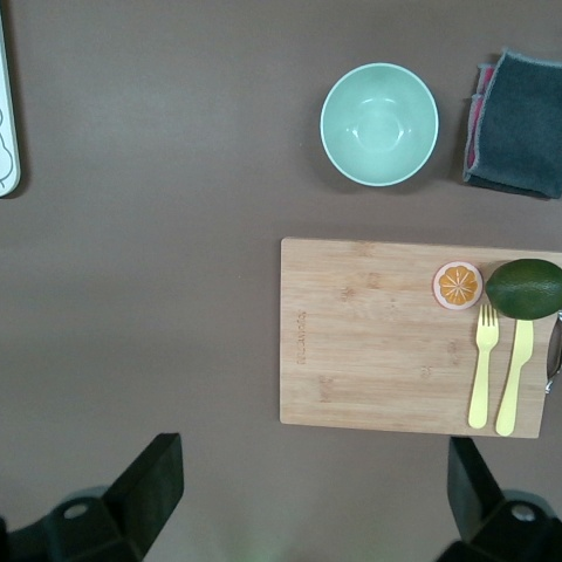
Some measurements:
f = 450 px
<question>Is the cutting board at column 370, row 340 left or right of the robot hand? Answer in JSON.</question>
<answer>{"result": "right"}</answer>
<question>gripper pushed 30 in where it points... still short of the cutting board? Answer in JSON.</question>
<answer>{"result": false}</answer>
